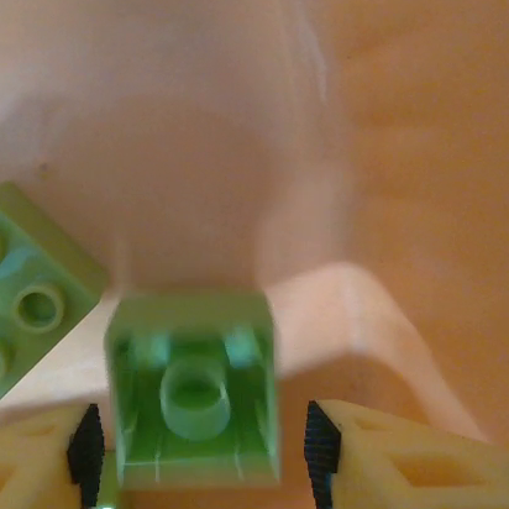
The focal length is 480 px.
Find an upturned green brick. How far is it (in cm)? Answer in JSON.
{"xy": [193, 408], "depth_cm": 8.8}
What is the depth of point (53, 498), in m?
0.067
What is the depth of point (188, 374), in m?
0.090
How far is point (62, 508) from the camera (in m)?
0.071
